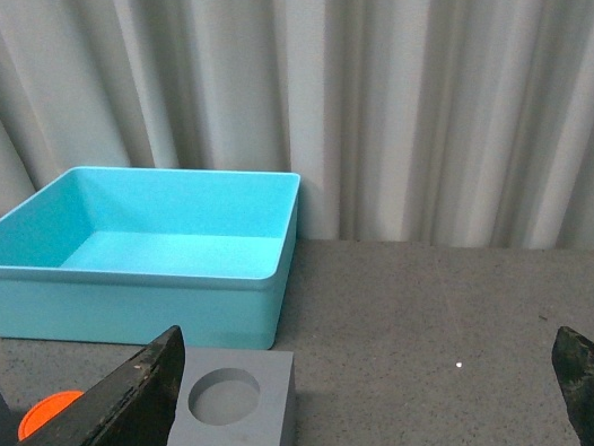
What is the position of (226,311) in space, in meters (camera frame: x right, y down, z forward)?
(-0.066, 0.083, 0.423)

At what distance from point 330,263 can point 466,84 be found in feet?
0.942

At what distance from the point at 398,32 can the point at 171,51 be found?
11.19 inches

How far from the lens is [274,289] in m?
0.422

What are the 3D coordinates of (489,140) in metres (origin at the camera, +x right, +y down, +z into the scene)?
(0.243, -0.104, 0.556)

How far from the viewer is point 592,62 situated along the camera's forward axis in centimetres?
50.8

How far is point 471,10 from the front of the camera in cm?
52.0

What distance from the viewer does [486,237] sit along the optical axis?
2.057 feet

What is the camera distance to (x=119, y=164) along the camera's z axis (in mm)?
637

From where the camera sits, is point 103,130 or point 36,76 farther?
point 103,130

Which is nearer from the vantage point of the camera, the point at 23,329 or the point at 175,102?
the point at 23,329

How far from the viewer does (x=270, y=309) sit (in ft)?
1.402

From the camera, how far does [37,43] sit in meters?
0.542

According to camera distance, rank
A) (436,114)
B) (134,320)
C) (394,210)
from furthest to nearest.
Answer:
(394,210), (436,114), (134,320)

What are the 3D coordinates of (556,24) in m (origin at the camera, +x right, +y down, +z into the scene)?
(0.305, -0.234, 0.516)

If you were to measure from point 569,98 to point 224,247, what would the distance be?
19.10 inches

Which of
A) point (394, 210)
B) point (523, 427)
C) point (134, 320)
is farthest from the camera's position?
point (394, 210)

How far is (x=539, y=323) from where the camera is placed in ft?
1.573

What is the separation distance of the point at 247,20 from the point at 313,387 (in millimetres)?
419

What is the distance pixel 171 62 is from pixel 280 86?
143 mm

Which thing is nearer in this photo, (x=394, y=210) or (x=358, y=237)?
(x=394, y=210)

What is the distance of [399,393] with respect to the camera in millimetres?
402

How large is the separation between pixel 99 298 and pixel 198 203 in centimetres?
23.2
